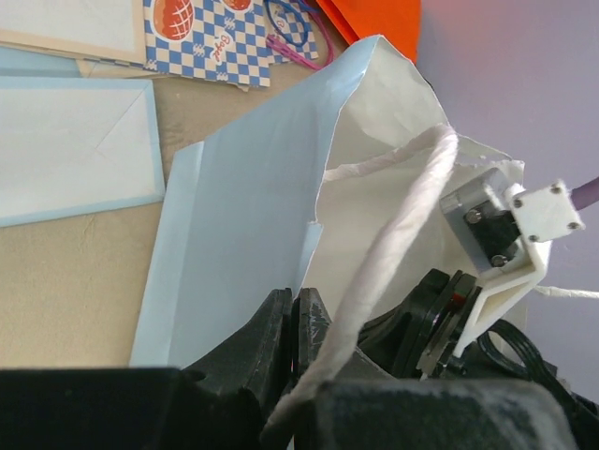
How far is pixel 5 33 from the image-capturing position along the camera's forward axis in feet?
1.033

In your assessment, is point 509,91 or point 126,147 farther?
point 509,91

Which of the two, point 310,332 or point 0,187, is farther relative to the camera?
point 0,187

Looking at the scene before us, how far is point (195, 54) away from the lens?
398 mm

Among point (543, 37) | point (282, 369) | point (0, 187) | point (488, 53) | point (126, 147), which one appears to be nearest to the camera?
point (282, 369)

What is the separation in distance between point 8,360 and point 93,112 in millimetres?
206

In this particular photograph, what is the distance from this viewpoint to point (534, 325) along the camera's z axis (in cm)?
59.5

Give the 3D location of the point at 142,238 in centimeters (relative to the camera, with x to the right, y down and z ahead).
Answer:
(-14.4, 1.3, 37.7)

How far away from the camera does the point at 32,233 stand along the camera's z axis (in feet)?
1.076

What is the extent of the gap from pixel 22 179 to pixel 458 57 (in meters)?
0.592

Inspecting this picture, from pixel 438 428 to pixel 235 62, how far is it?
439mm

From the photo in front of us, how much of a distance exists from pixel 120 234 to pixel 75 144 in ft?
0.274

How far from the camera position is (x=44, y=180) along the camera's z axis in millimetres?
327

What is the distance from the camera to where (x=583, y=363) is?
0.548 m

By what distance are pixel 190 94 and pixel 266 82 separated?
3.19 inches

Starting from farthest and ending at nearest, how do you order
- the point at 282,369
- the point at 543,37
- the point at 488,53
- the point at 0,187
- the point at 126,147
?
the point at 488,53 > the point at 543,37 > the point at 126,147 > the point at 0,187 > the point at 282,369

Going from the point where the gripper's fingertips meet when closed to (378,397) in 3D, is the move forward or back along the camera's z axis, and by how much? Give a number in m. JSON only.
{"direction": "back", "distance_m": 0.116}

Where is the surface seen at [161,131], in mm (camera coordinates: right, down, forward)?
(-132, -90, 393)

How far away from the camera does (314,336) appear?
0.095 m

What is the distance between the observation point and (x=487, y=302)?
165 millimetres

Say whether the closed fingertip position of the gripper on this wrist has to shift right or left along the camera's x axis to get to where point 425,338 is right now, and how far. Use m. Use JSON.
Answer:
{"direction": "right", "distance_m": 0.057}

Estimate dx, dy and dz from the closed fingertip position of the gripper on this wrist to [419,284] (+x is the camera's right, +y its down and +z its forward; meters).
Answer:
(0.060, 0.003, 0.048)

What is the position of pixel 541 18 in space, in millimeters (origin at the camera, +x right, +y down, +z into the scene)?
(322, -274, 517)

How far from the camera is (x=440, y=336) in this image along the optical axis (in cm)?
17.5

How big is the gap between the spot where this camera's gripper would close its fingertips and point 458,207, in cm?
7.4

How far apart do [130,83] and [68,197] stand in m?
0.110
